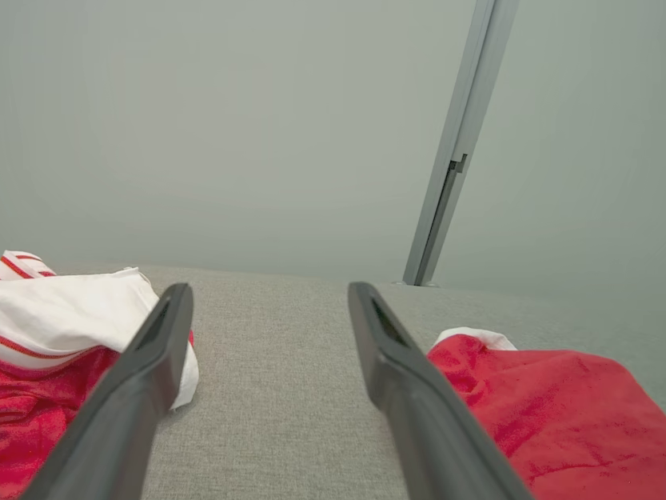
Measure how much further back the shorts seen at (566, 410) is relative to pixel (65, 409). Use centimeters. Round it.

approximately 5 cm

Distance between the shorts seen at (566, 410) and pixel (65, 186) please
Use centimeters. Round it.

approximately 72 cm

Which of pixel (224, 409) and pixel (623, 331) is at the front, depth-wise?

pixel (224, 409)

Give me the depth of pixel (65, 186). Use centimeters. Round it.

approximately 61 cm

